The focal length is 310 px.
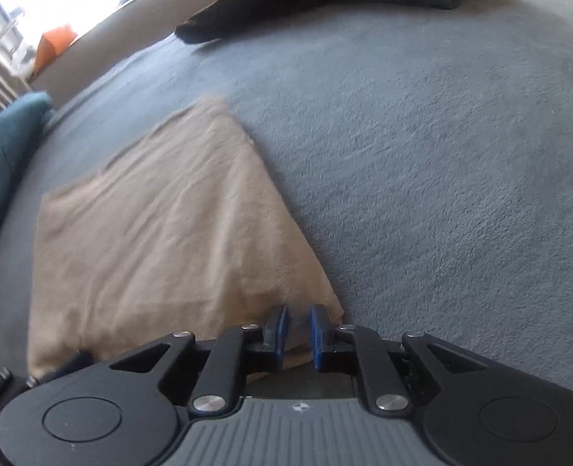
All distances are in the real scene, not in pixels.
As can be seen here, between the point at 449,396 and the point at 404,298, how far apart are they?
0.481ft

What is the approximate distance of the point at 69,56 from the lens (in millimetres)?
1168

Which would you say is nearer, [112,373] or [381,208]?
[112,373]

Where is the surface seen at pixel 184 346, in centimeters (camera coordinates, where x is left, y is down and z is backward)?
(2.8, 3.1, -7.9)

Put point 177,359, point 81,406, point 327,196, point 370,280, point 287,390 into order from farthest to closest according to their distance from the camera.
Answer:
point 327,196, point 370,280, point 287,390, point 177,359, point 81,406

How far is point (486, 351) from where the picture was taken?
0.155 metres

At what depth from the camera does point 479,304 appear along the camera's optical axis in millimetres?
174

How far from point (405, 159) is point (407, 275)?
10.9 centimetres

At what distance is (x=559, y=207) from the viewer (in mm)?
193

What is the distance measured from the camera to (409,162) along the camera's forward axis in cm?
25.1

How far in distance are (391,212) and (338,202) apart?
4.3cm

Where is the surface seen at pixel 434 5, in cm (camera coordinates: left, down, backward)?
(-25.2, -40.2, -39.2)

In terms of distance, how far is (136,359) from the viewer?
0.072 meters

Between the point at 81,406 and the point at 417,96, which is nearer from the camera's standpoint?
the point at 81,406

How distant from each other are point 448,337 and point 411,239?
0.255 ft

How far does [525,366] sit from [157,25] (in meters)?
1.778

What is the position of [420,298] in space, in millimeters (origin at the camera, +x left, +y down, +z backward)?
(-88, 43, -190)

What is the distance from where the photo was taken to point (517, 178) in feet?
0.703

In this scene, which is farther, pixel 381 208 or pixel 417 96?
pixel 417 96

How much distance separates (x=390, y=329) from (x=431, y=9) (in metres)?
0.538

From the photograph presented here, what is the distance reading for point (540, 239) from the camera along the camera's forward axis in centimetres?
18.4

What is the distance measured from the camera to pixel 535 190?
0.206 metres

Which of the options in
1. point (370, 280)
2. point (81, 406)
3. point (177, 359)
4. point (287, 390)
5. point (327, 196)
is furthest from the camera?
point (327, 196)
